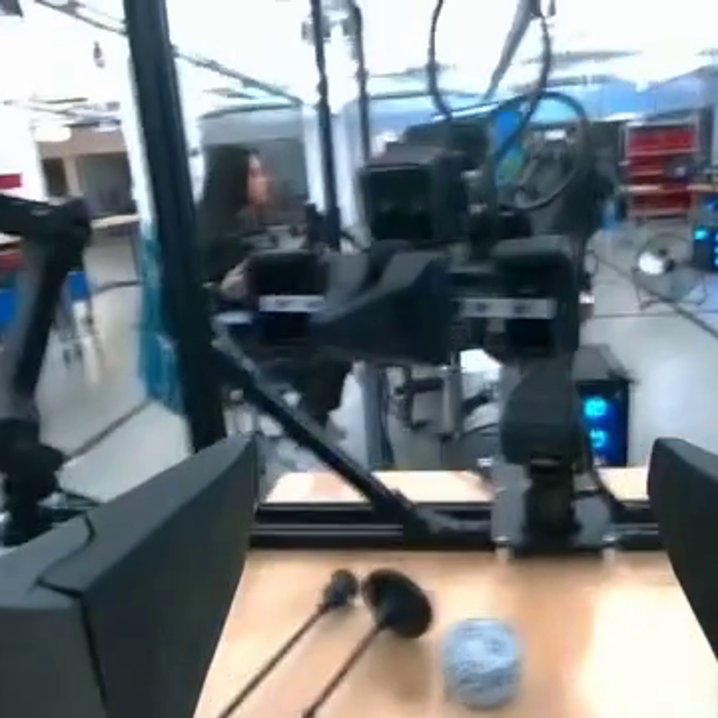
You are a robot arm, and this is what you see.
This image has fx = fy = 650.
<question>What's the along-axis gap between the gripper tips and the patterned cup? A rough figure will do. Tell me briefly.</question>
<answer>27 centimetres ahead.</answer>
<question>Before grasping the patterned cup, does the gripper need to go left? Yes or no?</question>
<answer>No.</answer>
